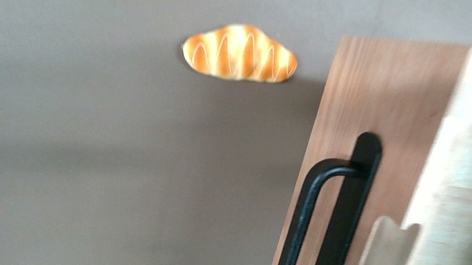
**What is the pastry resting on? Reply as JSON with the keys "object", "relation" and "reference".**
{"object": "croissant", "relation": "on", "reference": "grey surface"}

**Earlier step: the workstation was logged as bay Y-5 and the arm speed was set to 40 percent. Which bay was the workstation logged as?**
Bay Y-5

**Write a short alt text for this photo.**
A croissant lies on a grey surface near a wooden panel with a black handle.

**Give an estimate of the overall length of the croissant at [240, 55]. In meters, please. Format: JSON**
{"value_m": 0.132}

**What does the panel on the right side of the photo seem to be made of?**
It seems to be made of wood, or something with a wood-grain finish.

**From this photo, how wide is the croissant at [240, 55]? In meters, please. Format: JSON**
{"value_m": 0.062}

